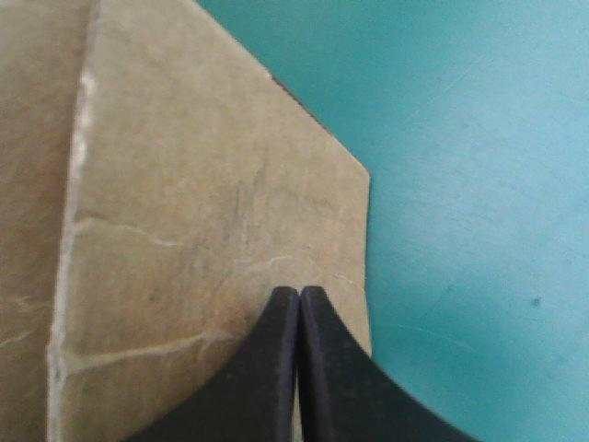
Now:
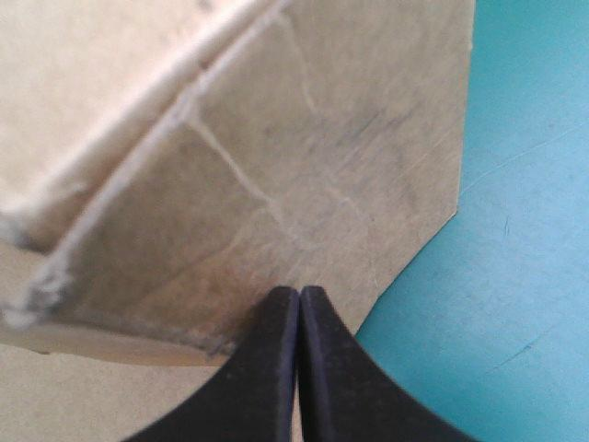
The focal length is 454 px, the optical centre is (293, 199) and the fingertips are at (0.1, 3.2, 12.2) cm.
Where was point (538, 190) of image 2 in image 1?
[436, 143]
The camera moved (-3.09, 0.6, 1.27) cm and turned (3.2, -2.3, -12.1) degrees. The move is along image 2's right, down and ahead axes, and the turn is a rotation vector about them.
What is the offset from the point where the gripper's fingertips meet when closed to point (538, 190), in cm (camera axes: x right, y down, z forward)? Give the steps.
Same point in image 1: (436, 143)
Lens distortion: small
With the camera's turn undone = (436, 143) rotated by (-3.2, 2.3, 12.1) degrees = (462, 201)
Disparity in x = 462 − 538 = -76 px
Pixels from centre = 462 − 293 = 169 px
Depth = (focal length × move right − pixels from centre × move ahead) ÷ disparity = (454 × (-3.09) − 169 × 1.27) ÷ (-76) = (-1402.86 − 214.63) ÷ (-76) = -1617.49 ÷ (-76) = 21.3 cm
Right of the camera = (x − centre x) × depth ÷ focal length = (538 − 293) × 21.3 ÷ 454 = 11.5 cm
Down from the camera = (y − centre y) × depth ÷ focal length = (190 − 199) × 21.3 ÷ 454 = -0.4 cm
Offset = (right, down, depth) − fingertips = (11.5, -0.4, 21.3) − (0.1, 3.2, 12.2) = (11.4, -3.6, 9.1) cm
Is that point where the fingertips would close? no
